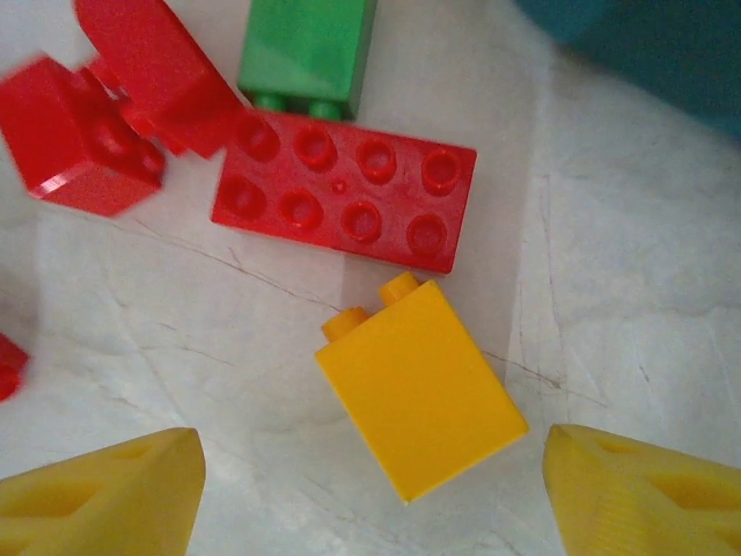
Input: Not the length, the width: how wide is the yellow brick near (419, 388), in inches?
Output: 1.2
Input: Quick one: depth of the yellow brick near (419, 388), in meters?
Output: 0.097
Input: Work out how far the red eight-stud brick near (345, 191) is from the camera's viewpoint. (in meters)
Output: 0.113
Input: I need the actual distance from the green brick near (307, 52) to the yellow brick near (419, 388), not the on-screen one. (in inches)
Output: 3.6
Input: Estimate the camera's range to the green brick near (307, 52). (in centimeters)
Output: 12.0
